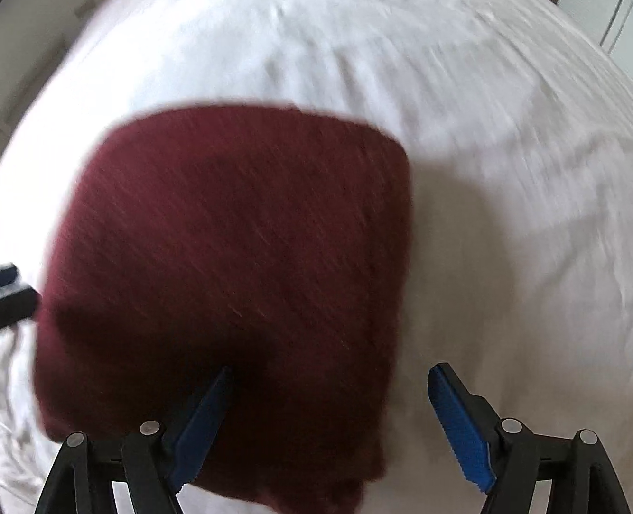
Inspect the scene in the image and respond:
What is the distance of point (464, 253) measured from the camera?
17.7 cm

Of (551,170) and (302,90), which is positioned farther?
(302,90)

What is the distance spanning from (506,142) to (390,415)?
228 mm

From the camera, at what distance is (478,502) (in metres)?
0.122

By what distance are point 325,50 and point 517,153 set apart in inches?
9.04

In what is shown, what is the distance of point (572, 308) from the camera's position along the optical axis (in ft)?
0.486

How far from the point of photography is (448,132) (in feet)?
0.673

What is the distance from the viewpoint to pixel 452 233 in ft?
0.600

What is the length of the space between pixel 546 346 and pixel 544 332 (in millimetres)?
10

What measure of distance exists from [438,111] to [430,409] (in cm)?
23.1

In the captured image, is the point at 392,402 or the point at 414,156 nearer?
the point at 392,402

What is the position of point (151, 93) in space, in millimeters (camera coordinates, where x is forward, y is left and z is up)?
(318, 234, 236)

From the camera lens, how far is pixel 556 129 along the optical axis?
0.615ft

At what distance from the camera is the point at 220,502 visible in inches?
6.07

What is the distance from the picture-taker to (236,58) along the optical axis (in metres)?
0.302

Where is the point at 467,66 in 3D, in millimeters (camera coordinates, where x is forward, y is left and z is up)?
(229, -153, 207)

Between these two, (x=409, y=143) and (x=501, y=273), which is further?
(x=409, y=143)

